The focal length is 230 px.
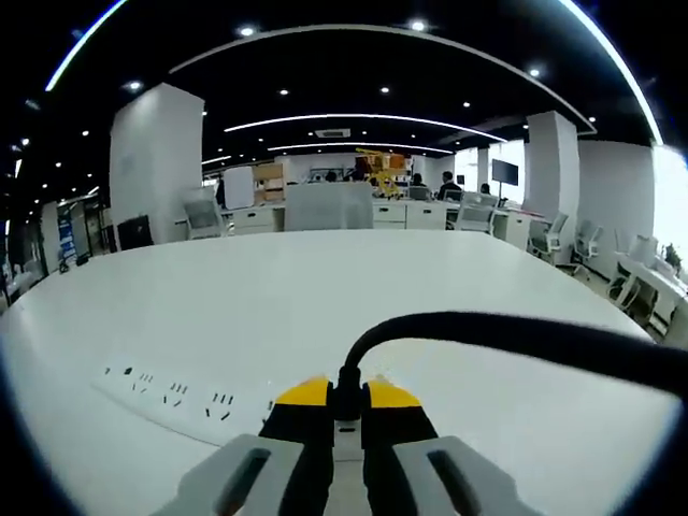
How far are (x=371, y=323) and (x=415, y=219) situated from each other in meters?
1.93

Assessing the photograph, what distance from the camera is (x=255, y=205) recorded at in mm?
1968

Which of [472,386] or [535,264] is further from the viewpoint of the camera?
[535,264]

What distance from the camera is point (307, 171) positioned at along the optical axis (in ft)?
17.11

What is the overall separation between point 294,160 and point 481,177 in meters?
5.06

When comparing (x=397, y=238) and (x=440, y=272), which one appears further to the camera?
(x=397, y=238)

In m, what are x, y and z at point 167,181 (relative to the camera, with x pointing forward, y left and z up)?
(1.882, 2.110, 1.086)

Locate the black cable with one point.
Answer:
(516,335)

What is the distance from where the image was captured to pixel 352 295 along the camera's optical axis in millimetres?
293

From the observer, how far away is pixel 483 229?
205.3cm

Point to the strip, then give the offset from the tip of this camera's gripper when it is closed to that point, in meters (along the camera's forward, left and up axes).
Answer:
[181, 399], offset (-0.009, 0.138, -0.041)

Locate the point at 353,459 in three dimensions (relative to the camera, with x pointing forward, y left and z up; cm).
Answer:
(9.6, -0.3, -10.5)

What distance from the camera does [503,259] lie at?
17.40 inches

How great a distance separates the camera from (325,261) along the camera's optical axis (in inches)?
16.84

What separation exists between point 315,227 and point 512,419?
3.770ft

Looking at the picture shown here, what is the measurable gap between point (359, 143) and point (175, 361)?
19.496ft

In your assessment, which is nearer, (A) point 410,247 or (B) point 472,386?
(B) point 472,386

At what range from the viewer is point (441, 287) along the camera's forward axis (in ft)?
1.01

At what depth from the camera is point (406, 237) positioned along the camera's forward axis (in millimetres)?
631
